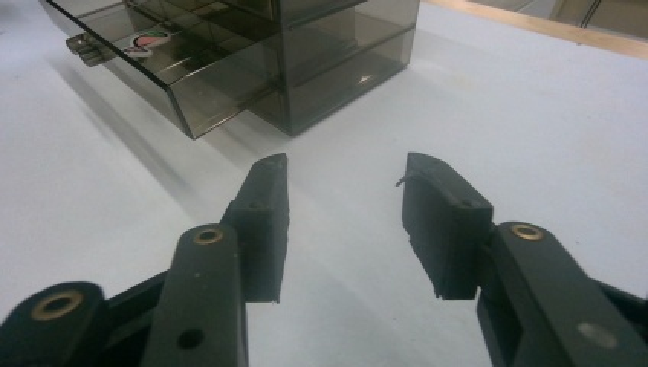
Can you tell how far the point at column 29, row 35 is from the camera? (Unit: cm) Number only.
34.6

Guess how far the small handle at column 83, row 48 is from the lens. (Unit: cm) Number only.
20.5

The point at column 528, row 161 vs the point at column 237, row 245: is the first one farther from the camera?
yes

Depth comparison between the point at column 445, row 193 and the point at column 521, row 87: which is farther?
point at column 521, row 87

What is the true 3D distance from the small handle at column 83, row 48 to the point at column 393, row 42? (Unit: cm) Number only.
20.8

